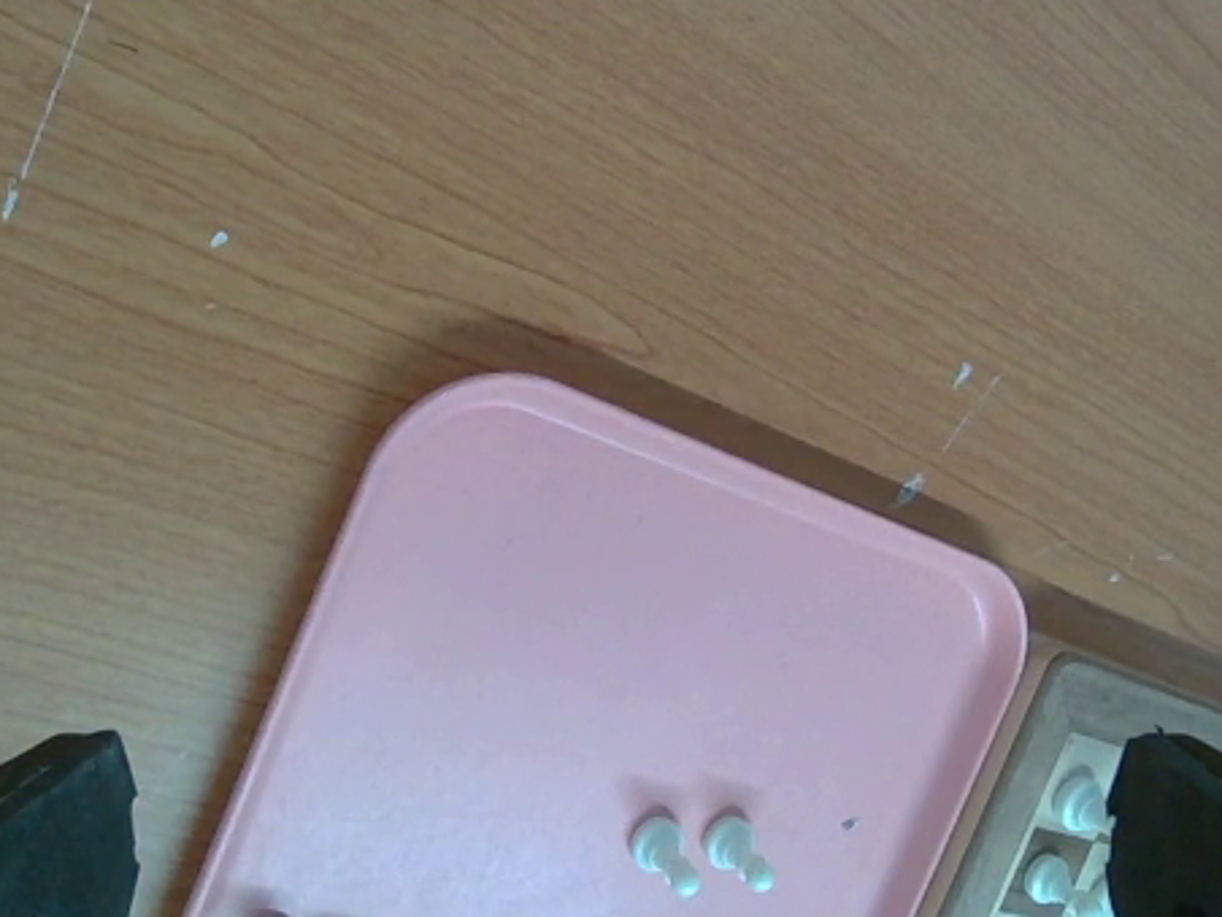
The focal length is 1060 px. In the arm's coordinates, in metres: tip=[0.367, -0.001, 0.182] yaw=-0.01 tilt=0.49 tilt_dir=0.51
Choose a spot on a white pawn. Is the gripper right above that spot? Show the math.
White pawn: at (728, 839)
Going straight down, the gripper lands at: (318, 438)
Offset right in the picture ~ 0.109 m
Offset up in the picture ~ -0.129 m
Picture right, in the arm's axes = (cos(yaw), sin(yaw)) = (cos(-0.01), sin(-0.01)) = (1.000, -0.010)
Picture up, in the arm's axes = (-sin(yaw), cos(yaw)) = (0.010, 1.000)
Move = offset right * picture right + offset up * picture up = 0.109 * (1.000, -0.010) + (-0.129) * (0.010, 1.000) = (0.108, -0.130) m
Target = tip + move = (0.367, -0.001) + (0.108, -0.130) = (0.475, -0.131) m
Distance to move = sqrt(0.108**2 + (-0.130)**2) = 0.169 m
Lined up (within 0.02 m)? 0.169 >= 0.02, so no
